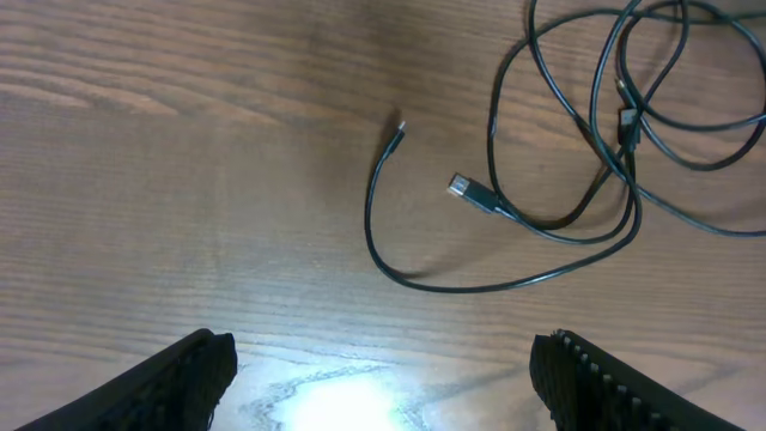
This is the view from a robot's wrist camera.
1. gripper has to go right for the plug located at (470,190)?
yes
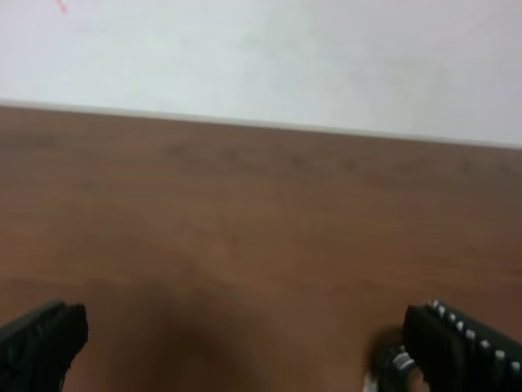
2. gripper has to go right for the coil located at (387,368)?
yes
